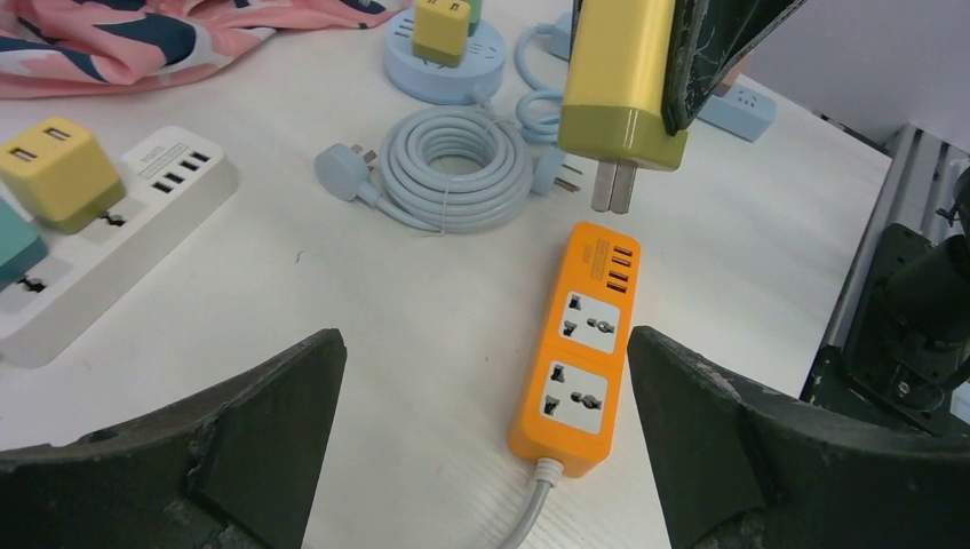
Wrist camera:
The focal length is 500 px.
After a vertical flip of this frame, where would the socket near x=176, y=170 appear: right or left?
Answer:
Left
Laying a cloth over one half of the frame, right or left, which half leaves the socket uncovered?
Answer:
Right
To retreat from the yellow plug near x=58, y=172, should a gripper at the image's centre head right or left in the picture?
Answer:
Right
Which side of the gripper, left or right, faces toward the yellow plug in the camera image?
Answer:
Left
